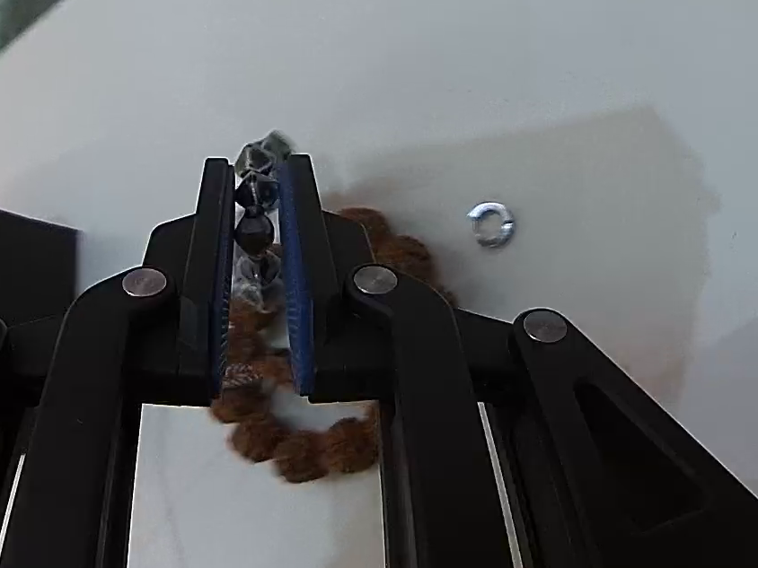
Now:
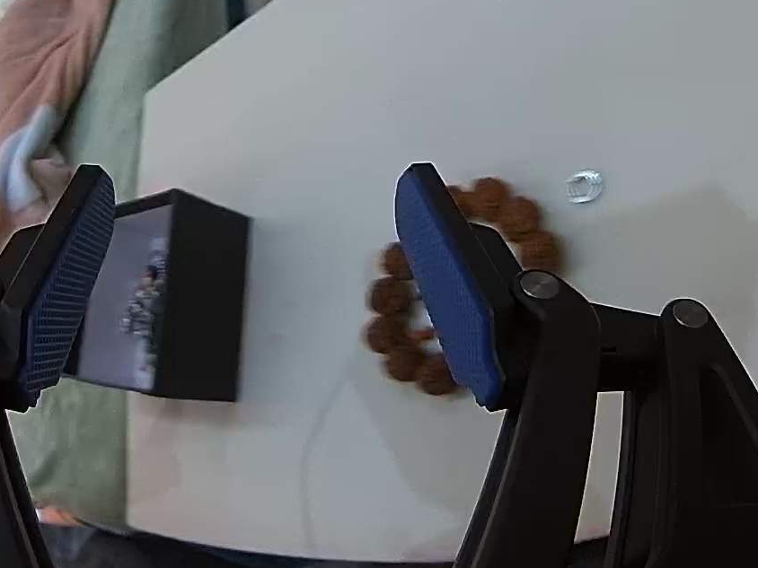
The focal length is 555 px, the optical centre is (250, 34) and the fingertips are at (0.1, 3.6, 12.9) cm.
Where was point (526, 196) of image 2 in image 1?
[416, 235]
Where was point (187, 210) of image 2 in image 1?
out of view
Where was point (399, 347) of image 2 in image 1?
[253, 417]
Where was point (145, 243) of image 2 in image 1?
out of view
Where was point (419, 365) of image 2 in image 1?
[279, 441]
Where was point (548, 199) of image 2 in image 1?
[445, 239]
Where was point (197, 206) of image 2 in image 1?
[6, 223]
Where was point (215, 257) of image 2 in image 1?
[32, 281]
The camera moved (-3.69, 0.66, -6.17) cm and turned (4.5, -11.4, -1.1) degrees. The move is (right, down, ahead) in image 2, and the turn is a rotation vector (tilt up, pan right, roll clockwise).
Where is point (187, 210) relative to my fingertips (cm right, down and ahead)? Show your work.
In image 1: out of view, so can't triangulate
Depth ≈ 28.9 cm
Right of the camera ≈ -3.4 cm
Down from the camera ≈ 9.6 cm
From the fingertips = (right, down, depth) − fingertips = (-3.4, 9.6, 28.9) − (0.1, 3.6, 12.9) = (-3.5, 6.0, 16.0) cm
Would closing now pinch that exact spot? no
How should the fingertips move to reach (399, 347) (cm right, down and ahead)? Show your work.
In image 1: (253, 417)
Lens distortion: too large to triangulate
Depth ≈ 19.9 cm
Right of the camera ≈ 6.2 cm
Down from the camera ≈ 13.1 cm
From the fingertips = (right, down, depth) − fingertips = (6.2, 13.1, 19.9) − (0.1, 3.6, 12.9) = (6.1, 9.5, 7.0) cm
Would closing now pinch that exact spot? no
